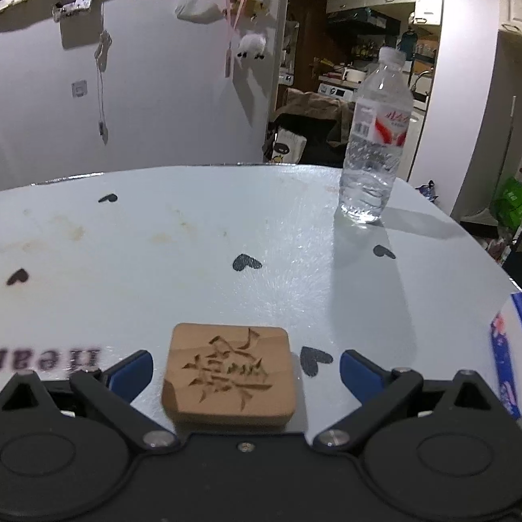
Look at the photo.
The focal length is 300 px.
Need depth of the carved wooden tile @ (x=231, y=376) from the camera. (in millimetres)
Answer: 167 millimetres
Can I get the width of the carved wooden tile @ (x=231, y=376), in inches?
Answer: 3.0 inches
